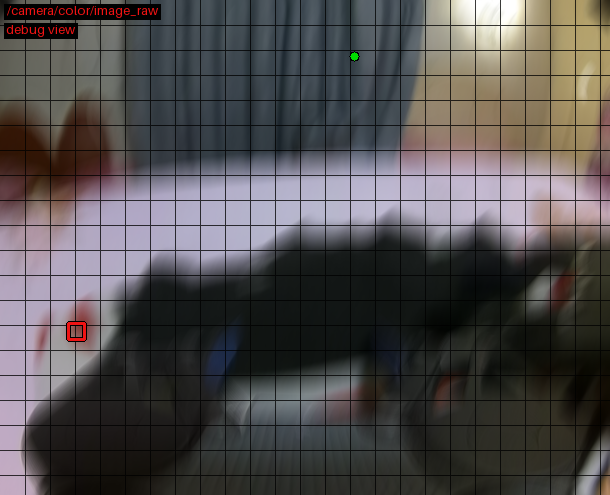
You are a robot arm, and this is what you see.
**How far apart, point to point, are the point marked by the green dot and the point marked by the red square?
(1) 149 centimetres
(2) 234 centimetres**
(1) 149 centimetres

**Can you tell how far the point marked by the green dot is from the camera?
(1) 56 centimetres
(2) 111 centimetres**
(2) 111 centimetres

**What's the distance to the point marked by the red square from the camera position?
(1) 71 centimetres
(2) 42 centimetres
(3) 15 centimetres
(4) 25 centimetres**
(3) 15 centimetres

